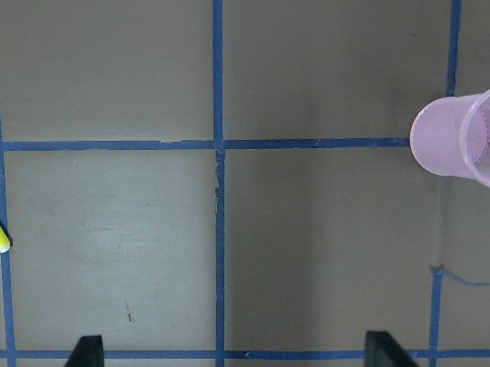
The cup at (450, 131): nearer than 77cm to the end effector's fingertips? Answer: Yep
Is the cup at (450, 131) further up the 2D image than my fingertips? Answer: Yep
